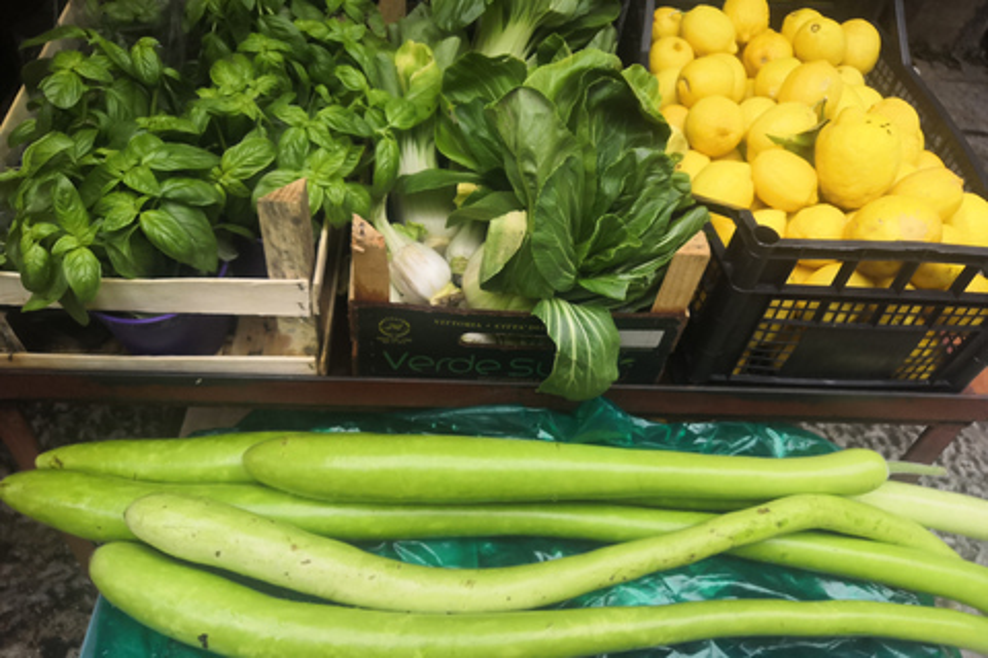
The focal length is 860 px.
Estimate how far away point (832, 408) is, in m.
0.926
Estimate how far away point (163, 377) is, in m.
0.836
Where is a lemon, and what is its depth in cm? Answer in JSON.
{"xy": [857, 159], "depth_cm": 84.5}
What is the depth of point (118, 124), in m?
0.760
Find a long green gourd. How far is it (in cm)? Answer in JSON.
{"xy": [472, 587], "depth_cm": 70.3}
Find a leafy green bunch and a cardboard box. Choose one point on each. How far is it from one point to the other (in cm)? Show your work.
Leafy green bunch: pixel (565, 194), depth ≈ 70.5 cm
Cardboard box: pixel (497, 330), depth ≈ 80.0 cm
Offset across the image ≈ 12.5 cm
Depth offset = 80.0 - 70.5 = 9.5 cm
Total distance = √(offset across the image² + depth offset²) = √(12.5² + 9.5²) = 15.7 cm
